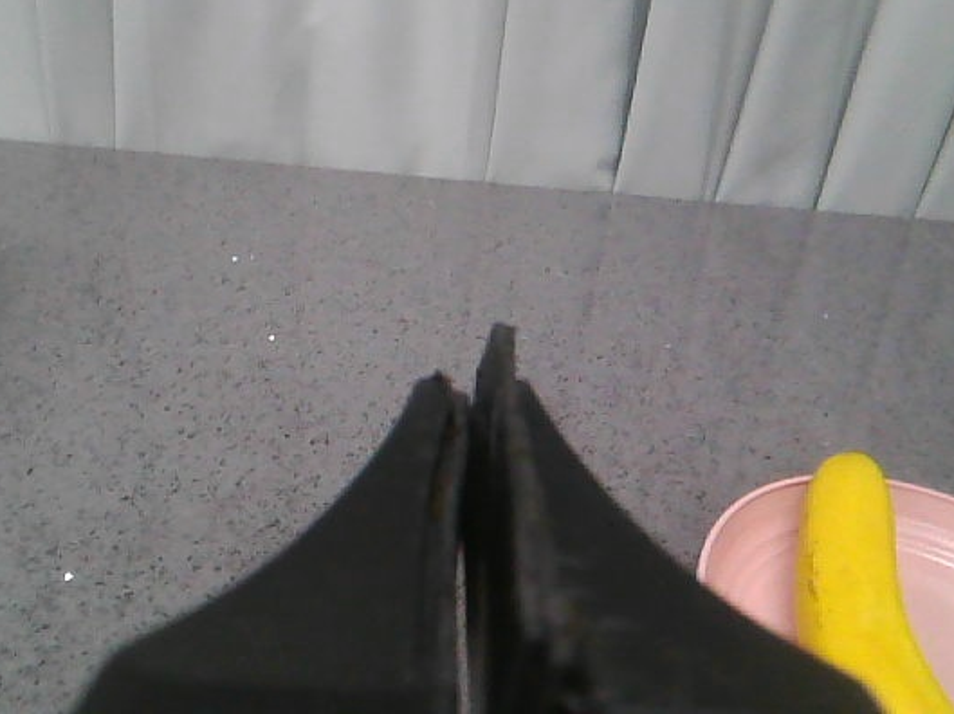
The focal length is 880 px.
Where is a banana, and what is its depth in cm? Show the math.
Location: (852, 570)
Endpoints: (798, 614), (900, 583)
Span in pixels = sqrt((900 - 798)^2 + (614 - 583)^2) = 107 px
Real span: about 4.1 cm
Depth = focal length * real span / span in pixels = 880 * 4.1 / 107 = 33.7 cm
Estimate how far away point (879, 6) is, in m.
0.752
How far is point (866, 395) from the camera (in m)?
0.545
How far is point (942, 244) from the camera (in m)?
0.775
